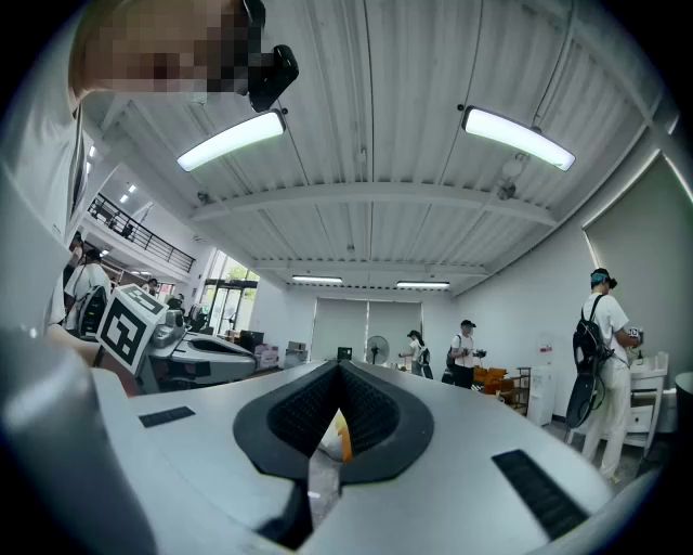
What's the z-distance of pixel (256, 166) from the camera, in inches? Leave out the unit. 57.4
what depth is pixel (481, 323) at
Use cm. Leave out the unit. 316.4
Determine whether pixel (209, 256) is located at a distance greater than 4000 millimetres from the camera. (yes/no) Yes
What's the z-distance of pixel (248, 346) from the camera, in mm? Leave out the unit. 4078
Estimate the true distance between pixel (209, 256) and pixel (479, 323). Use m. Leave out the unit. 10.245
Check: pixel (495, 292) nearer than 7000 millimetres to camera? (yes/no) Yes
